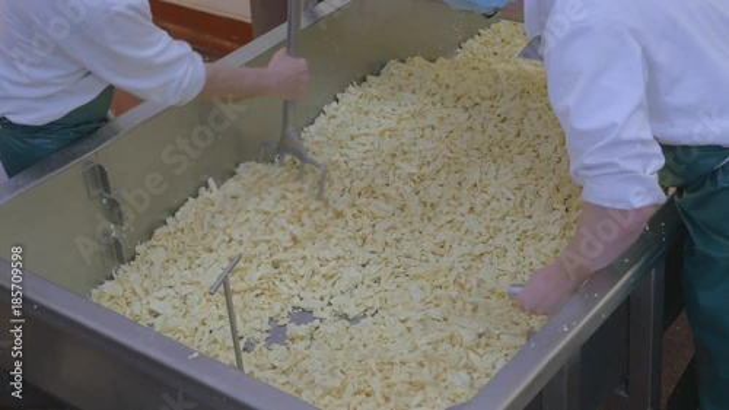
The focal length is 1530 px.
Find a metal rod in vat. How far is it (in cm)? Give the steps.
Position in the image: (231, 308)
Edges: (225, 269), (241, 371)
Size in the image = sqrt((241 - 225)^2 + (371 - 269)^2) = 103 px
True size: about 23.0 cm
Distance from the camera = focal length * true size / size in the image = 1530 * 23.0 / 103 = 341.7 cm
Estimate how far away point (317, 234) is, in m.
4.318
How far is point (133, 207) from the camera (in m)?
4.197
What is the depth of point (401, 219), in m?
4.383
